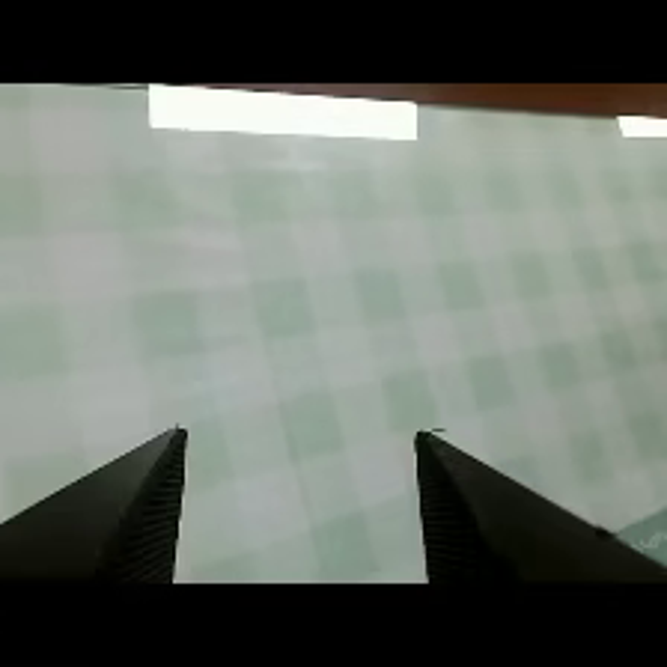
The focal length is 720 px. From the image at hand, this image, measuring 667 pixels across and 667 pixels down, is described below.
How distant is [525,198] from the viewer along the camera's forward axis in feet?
1.96

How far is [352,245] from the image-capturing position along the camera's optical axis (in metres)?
0.49

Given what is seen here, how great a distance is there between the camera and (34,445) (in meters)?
0.36

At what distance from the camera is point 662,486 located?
576 mm

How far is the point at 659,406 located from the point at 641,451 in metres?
0.05

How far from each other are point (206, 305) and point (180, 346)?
3.2cm

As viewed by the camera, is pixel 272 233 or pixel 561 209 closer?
pixel 272 233

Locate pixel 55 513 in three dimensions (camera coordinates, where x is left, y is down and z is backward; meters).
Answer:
(0.031, 0.021, -0.087)

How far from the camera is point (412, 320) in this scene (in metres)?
0.50

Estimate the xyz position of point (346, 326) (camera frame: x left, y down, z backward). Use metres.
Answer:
(-0.024, -0.013, -0.472)

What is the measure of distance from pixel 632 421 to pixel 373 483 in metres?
0.26

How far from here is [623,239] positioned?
64.8cm

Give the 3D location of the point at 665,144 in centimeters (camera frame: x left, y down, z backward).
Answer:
(-36.1, -20.5, -72.8)

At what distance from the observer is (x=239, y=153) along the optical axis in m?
0.47

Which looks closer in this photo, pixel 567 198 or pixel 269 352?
pixel 269 352

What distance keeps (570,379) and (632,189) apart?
0.23 m

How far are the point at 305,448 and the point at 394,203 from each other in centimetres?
20.1

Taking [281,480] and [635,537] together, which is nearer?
[281,480]

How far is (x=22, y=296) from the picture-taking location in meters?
0.38

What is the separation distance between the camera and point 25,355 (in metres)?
0.37

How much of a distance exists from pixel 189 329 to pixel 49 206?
10.2 cm
